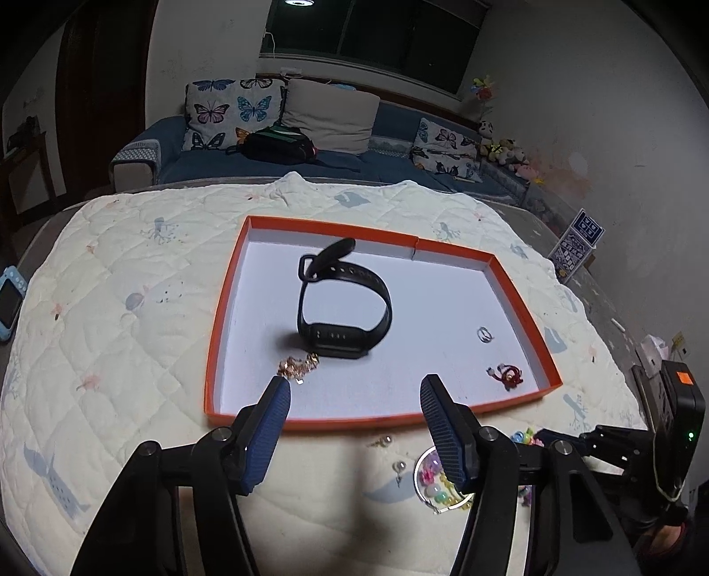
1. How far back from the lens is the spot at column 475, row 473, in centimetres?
6.2
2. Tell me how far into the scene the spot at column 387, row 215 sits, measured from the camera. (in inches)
14.3
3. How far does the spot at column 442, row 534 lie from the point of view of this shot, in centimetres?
12.8
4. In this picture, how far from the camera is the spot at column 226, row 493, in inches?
2.0
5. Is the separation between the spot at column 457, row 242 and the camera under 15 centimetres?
no
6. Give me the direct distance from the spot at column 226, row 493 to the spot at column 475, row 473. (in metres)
0.068
